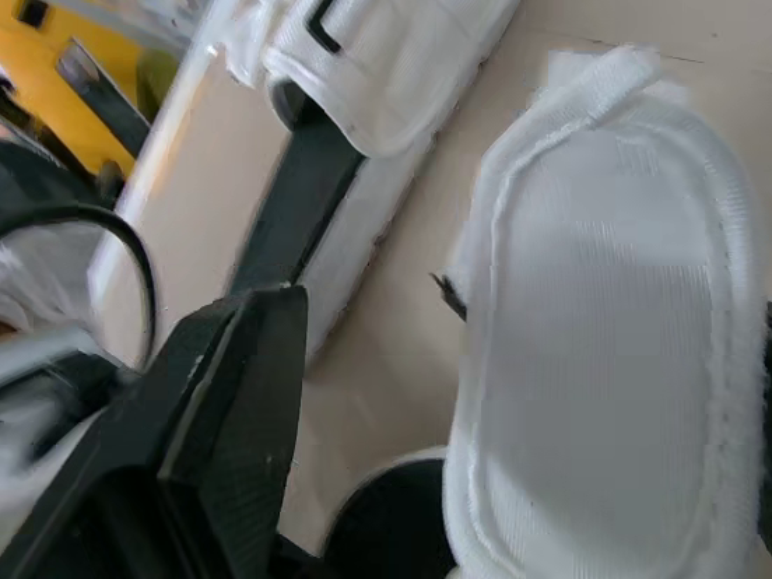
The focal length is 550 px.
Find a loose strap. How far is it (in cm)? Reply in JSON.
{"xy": [618, 439], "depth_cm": 8.1}
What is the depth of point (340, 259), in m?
0.24
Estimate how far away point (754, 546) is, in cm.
7.1
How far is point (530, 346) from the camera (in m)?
0.09
